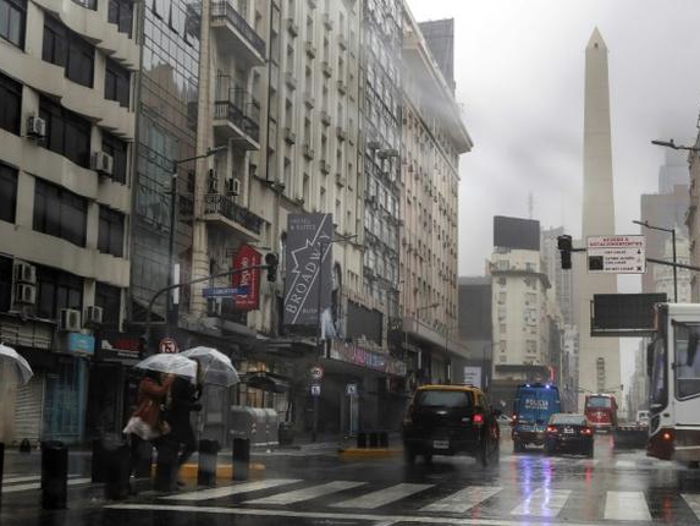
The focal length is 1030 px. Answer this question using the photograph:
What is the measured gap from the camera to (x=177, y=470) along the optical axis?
587 inches

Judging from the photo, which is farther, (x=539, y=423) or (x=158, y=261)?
(x=539, y=423)

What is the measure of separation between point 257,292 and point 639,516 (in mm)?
30402

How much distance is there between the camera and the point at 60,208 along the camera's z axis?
3264 cm

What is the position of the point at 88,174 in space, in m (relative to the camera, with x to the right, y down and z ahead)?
(-8.52, -2.89, 33.90)

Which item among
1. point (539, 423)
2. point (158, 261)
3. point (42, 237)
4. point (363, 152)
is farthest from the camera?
point (363, 152)

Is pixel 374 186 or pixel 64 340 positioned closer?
pixel 64 340

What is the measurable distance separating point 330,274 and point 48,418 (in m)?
20.3

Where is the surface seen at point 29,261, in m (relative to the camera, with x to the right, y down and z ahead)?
(-9.46, -0.05, 30.81)

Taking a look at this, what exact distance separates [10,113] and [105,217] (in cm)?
578

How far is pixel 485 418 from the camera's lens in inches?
974

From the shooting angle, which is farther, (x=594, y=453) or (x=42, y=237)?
(x=594, y=453)

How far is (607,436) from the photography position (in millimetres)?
74771

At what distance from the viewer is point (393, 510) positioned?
1220cm

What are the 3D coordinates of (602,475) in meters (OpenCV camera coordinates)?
(5.09, 4.27, 20.43)

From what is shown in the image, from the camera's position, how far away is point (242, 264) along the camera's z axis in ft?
138

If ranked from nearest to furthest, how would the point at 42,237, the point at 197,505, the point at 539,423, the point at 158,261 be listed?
the point at 197,505
the point at 42,237
the point at 158,261
the point at 539,423

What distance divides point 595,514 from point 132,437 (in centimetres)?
663

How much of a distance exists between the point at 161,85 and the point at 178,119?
169 centimetres

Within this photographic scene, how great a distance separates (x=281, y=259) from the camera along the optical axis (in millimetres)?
48982

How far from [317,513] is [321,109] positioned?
46.4 meters

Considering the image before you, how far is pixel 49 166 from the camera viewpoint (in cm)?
3189

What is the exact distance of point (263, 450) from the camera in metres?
32.8
